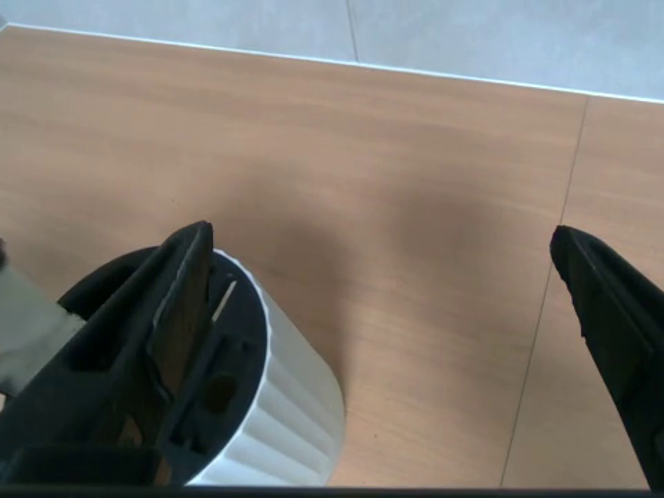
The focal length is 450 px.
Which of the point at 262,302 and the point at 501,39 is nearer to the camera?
the point at 262,302

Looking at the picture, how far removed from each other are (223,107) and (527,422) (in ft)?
1.942

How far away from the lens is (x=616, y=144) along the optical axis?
0.506m

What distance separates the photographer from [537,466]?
1.149 ft

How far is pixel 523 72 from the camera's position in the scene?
1.829 feet

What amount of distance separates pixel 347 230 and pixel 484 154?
0.191 m

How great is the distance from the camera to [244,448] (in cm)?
21.9

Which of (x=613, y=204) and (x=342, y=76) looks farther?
(x=342, y=76)

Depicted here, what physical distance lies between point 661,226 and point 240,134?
1.745 feet

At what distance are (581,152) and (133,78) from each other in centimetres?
72.2

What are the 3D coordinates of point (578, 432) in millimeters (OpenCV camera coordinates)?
(201, 149, 358)

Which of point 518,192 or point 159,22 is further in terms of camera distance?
point 159,22

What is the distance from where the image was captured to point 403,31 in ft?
1.909

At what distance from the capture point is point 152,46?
827 mm

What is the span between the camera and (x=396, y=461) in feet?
1.226

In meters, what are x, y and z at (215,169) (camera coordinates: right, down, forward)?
(-0.159, -0.109, 0.623)

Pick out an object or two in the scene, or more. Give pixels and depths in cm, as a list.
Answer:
- holder (280, 401): 24.6 cm

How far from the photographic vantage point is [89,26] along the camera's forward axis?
844 millimetres
